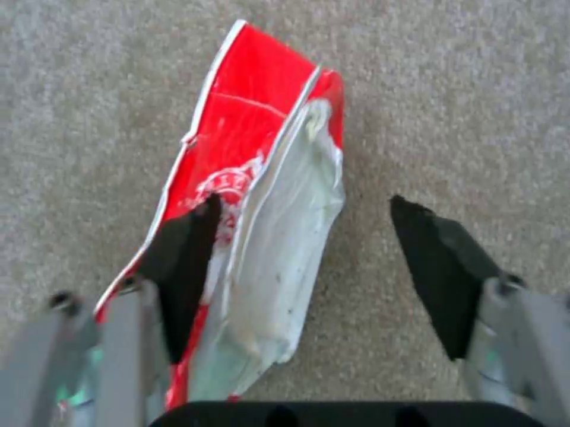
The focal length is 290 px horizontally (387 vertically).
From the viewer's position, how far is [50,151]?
15.4 cm

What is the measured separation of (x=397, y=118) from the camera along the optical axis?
16.0 centimetres

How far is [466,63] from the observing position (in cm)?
16.6

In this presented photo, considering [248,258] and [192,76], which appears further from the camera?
[192,76]

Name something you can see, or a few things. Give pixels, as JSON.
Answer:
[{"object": "red packet", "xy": [261, 195]}]

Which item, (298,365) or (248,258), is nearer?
(248,258)

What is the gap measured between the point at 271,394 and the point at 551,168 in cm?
17.6

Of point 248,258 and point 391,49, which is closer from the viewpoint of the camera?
point 248,258

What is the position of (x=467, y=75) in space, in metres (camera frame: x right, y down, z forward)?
(0.105, -0.060, 0.165)

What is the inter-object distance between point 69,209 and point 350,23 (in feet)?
0.568

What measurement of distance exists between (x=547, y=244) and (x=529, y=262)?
13mm

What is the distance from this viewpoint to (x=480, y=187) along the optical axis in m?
0.155

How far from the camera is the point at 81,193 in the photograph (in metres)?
0.151

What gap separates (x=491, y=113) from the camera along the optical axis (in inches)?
6.36

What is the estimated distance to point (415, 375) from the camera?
0.141m

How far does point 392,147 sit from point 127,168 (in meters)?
0.143

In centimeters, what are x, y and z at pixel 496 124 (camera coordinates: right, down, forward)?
(11.9, -3.8, 16.1)

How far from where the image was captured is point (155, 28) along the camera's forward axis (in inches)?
6.50
